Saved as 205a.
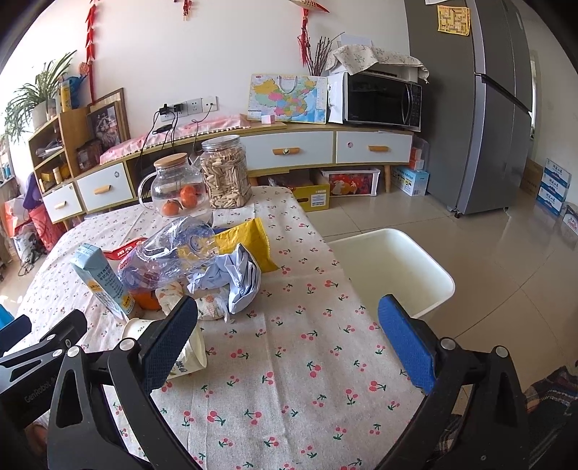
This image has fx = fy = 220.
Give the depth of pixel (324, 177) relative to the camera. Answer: 44.5 inches.
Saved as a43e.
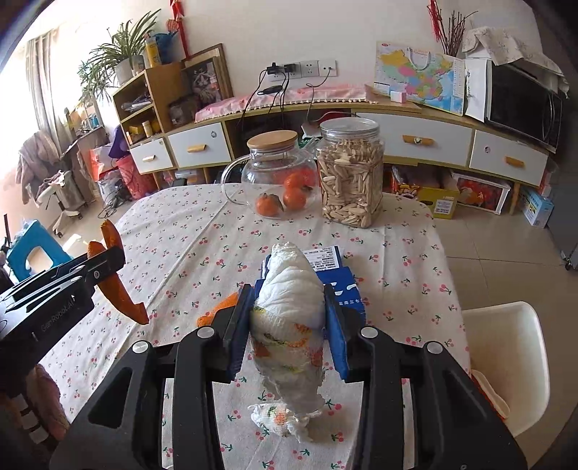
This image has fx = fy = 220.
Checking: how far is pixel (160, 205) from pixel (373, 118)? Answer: 29.2 inches.
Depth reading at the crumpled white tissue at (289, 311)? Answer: 3.7 inches.
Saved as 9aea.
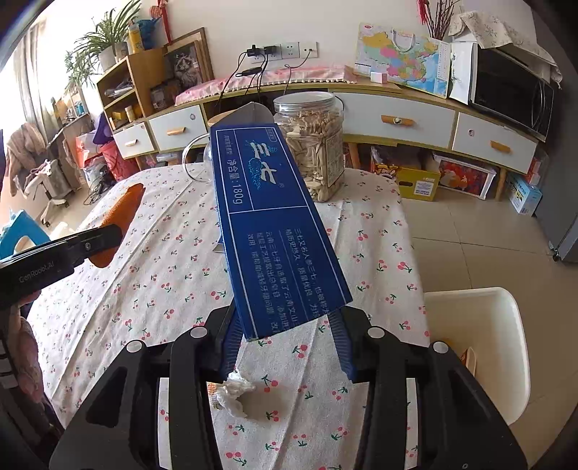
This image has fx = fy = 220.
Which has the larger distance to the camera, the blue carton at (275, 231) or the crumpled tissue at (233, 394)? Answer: The crumpled tissue.
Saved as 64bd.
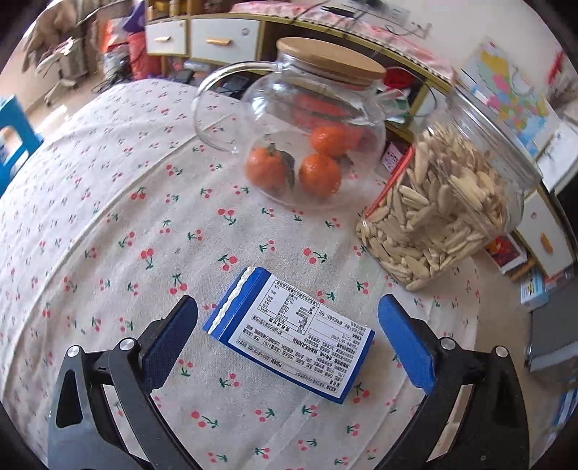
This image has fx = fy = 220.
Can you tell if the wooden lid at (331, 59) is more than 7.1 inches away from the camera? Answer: No.
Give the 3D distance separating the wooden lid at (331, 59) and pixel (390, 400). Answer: 10.1 inches.
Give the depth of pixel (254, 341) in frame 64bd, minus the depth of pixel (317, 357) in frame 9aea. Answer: -2.0 inches.
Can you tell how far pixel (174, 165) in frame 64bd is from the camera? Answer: 7.9 inches.
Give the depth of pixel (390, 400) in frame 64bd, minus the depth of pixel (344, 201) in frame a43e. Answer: -7.6 inches.
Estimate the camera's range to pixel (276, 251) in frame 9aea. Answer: 3.3 inches.
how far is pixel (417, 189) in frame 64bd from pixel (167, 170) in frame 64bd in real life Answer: 8.7 inches.
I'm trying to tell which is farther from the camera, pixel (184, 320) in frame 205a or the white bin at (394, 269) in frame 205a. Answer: The white bin at (394, 269) in frame 205a.
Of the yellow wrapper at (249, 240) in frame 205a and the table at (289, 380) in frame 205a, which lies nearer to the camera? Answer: The table.
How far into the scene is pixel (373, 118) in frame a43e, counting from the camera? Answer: 26.7 inches.
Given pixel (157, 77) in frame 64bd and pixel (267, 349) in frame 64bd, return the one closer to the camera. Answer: Pixel (267, 349) in frame 64bd.
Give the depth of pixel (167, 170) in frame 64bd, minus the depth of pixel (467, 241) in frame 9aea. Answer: -16.2 inches.
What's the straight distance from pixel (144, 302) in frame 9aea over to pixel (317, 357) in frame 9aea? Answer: 8.8 inches.
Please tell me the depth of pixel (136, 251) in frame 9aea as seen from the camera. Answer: 11.7 inches.
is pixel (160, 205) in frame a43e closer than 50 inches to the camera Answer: Yes.
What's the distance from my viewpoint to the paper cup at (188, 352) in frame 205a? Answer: 6.5 inches.
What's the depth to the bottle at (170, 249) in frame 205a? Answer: 7.3 inches.
